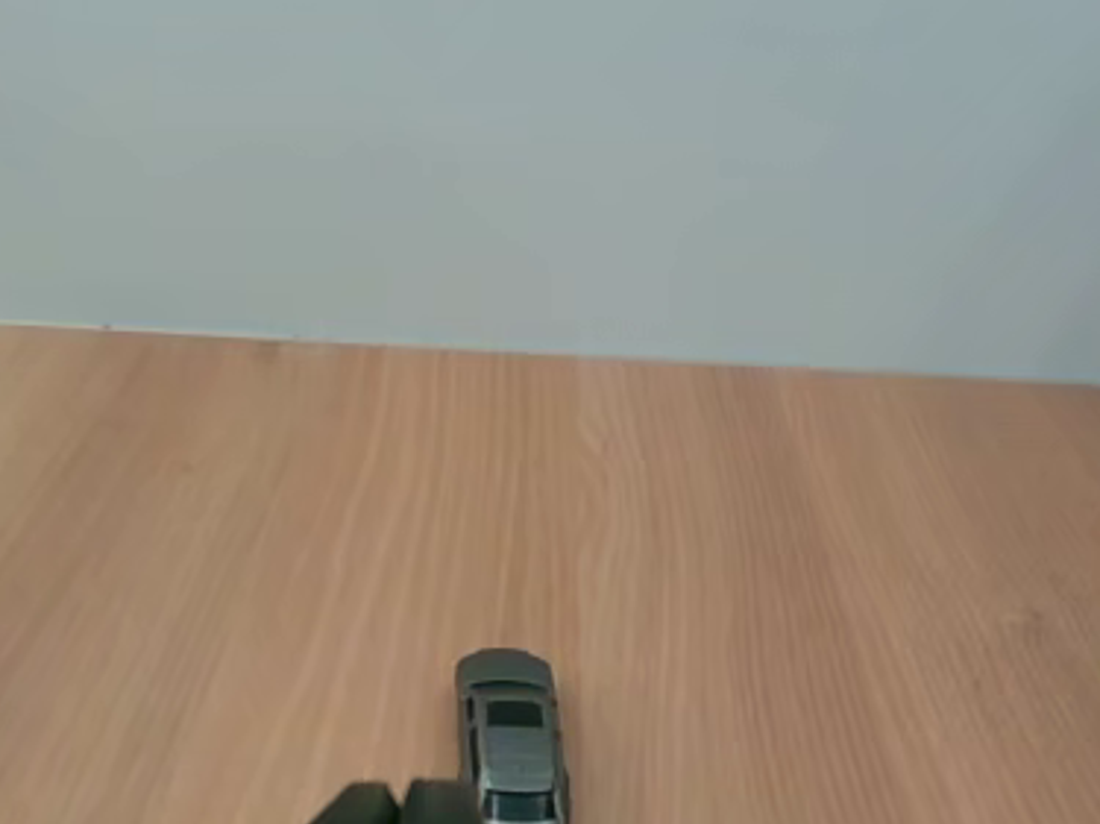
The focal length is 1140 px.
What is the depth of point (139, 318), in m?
0.481
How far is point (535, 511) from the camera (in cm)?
39.0
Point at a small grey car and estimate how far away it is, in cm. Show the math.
Position in the image: (511, 758)
Opposite edges: (460, 762), (562, 751)
Size in the image = √((562 − 460)² + (762 − 751)²) = 103 px
Physical size ≈ 2.5 cm
Distance from the camera = focal length × physical size ÷ size in the image = 1140 × 2.5 ÷ 103 = 27.7 cm
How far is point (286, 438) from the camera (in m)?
0.419
